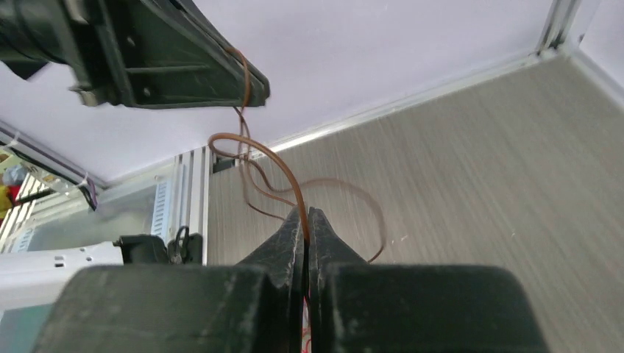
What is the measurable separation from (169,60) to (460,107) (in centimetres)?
51.5

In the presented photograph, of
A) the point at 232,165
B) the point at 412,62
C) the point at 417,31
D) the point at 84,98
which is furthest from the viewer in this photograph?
the point at 232,165

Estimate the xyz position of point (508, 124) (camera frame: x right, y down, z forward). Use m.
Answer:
(0.321, -0.087, 0.520)

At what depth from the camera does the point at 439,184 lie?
1.652 feet

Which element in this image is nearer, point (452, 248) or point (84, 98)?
point (84, 98)

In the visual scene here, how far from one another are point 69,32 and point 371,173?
0.452 metres

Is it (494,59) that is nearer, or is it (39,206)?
(494,59)

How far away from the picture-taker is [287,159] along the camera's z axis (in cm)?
62.6

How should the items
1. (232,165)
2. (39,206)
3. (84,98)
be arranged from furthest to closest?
1. (39,206)
2. (232,165)
3. (84,98)

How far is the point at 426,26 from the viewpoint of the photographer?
0.549m

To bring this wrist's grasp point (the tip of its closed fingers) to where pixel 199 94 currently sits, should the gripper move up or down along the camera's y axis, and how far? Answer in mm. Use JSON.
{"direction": "up", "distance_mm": 69}

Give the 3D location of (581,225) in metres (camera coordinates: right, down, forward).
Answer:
(0.352, 0.063, 0.414)

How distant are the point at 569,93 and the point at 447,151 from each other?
0.715ft

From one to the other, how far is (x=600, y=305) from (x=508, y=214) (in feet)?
0.455

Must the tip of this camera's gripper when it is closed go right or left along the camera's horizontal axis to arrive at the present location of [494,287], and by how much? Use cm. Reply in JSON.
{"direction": "right", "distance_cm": 2.2}

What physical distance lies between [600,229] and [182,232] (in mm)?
648

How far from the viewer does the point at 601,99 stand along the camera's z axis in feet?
1.619

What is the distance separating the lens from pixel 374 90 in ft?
2.137

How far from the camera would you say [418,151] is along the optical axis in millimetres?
544

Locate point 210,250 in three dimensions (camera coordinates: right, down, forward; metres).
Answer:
(-0.187, 0.131, 0.571)

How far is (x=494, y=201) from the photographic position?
0.463m

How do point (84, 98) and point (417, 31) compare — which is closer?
point (84, 98)

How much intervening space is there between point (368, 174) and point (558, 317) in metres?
0.315

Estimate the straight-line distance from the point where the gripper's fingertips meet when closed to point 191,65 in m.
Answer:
0.115

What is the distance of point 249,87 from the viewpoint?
0.636 feet

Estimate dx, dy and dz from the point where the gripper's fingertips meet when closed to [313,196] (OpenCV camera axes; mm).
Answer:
(2, 17, 414)

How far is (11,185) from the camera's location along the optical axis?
2.997 ft
